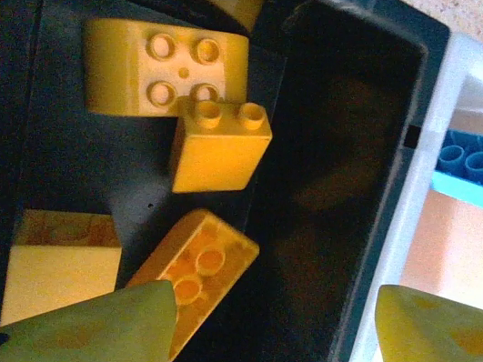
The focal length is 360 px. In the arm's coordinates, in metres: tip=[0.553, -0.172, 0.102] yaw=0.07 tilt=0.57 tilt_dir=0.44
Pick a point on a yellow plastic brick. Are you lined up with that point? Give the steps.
Yellow plastic brick: pixel (202, 256)
Where the gripper would land: (198, 220)
Offset right in the picture ≈ 0.001 m
Offset up in the picture ≈ -0.017 m
Picture right, in the arm's axes = (cos(yaw), sin(yaw)) = (cos(0.07), sin(0.07)) = (0.998, 0.070)
Picture up, in the arm's axes = (-sin(yaw), cos(yaw)) = (-0.070, 0.998)
Move = offset right * picture right + offset up * picture up = 0.001 * (0.998, 0.070) + (-0.017) * (-0.070, 0.998) = (0.002, -0.017) m
Target = tip + move = (0.553, -0.172) + (0.002, -0.017) = (0.555, -0.189) m
Distance to move = sqrt(0.002^2 + (-0.017)^2) = 0.017 m
Lined up (within 0.02 m)? 0.017 < 0.02, so yes
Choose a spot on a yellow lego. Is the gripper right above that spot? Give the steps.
Yellow lego: pixel (65, 254)
Where the gripper would land: (198, 220)
Offset right in the picture ≈ -0.048 m
Offset up in the picture ≈ 0.002 m
Picture right, in the arm's axes = (cos(yaw), sin(yaw)) = (cos(0.07), sin(0.07)) = (0.998, 0.070)
Picture up, in the arm's axes = (-sin(yaw), cos(yaw)) = (-0.070, 0.998)
Move = offset right * picture right + offset up * picture up = -0.048 * (0.998, 0.070) + 0.002 * (-0.070, 0.998) = (-0.048, -0.001) m
Target = tip + move = (0.553, -0.172) + (-0.048, -0.001) = (0.505, -0.173) m
Distance to move = sqrt((-0.048)^2 + (-0.001)^2) = 0.048 m
Lined up (within 0.02 m)? 0.048 >= 0.02, so no
